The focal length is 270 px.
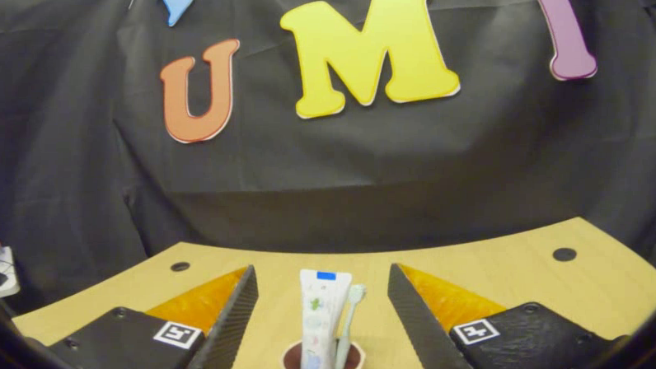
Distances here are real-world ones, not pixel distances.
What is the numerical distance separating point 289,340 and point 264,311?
0.10 m

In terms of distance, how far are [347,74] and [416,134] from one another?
0.22 m

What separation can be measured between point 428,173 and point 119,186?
3.533 ft

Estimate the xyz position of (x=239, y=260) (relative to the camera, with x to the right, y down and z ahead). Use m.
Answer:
(-0.227, 0.231, 0.638)

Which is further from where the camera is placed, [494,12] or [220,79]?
[220,79]

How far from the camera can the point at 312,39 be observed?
1.764ft

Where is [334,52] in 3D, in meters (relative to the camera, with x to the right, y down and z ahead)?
(0.015, -0.340, 0.532)

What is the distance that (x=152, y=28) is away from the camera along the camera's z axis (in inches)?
27.14

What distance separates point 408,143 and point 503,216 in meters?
0.31

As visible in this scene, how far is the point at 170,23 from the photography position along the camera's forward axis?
663 mm

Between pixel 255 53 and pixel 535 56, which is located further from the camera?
pixel 255 53

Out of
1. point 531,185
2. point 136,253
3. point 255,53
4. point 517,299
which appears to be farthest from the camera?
point 136,253

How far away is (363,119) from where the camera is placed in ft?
1.83

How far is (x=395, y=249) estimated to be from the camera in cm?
61.7

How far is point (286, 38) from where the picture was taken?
560mm

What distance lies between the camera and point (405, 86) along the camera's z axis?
50.3 cm

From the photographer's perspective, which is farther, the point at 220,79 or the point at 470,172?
the point at 220,79

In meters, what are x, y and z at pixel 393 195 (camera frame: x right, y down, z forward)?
(0.145, 0.030, 0.573)

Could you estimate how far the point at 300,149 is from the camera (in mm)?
620

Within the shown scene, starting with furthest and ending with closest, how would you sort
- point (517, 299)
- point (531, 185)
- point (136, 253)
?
1. point (136, 253)
2. point (531, 185)
3. point (517, 299)

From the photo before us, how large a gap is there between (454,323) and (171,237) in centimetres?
97.0

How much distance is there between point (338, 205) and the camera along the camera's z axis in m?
0.61

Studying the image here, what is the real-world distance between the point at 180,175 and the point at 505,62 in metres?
0.94
